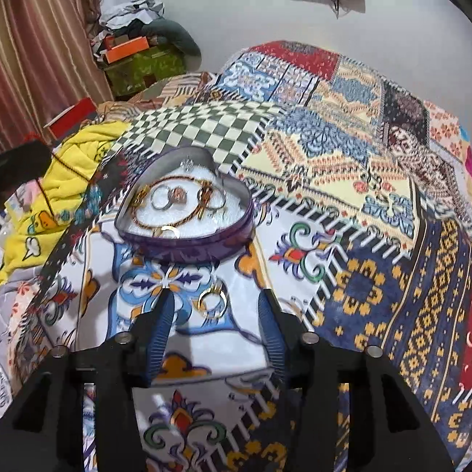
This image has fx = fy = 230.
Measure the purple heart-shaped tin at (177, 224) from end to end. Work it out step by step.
Real span ≈ 9.1 cm
Edges: (148, 257), (225, 173)
Apparent span = sqrt((225 - 148)^2 + (257 - 173)^2) = 114 px
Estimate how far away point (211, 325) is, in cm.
13.5
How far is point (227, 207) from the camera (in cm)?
16.0
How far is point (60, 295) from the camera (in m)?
0.156
